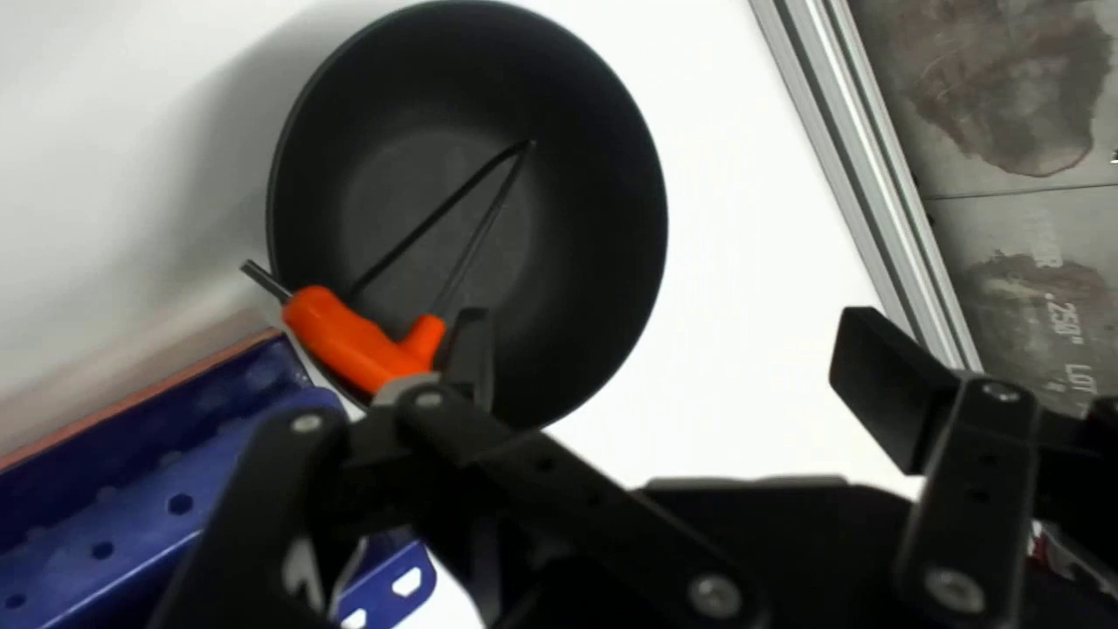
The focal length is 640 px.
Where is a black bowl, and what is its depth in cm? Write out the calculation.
Pixel: (464, 79)
Opposite edges: (308, 84), (654, 299)
Span in pixels = √((654 - 308)² + (299 - 84)²) = 407 px
Real span ≈ 17.3 cm
Distance from the camera = focal length · real span / span in pixels = 640 · 17.3 / 407 = 27.2 cm
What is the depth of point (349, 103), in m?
0.28
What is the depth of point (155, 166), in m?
0.26
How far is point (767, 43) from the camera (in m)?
0.42
